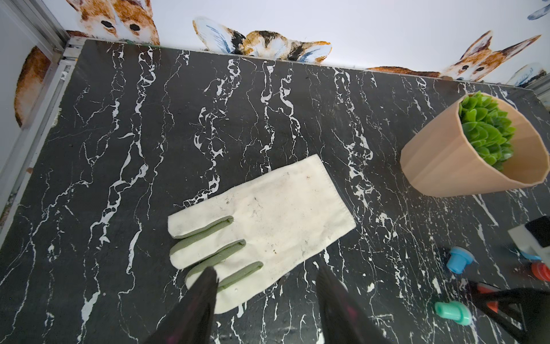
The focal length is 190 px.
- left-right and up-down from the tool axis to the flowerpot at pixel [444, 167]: right: 26 cm and down: 4 cm
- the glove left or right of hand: left
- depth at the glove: 27 cm
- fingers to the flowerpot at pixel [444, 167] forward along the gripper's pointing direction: 19 cm
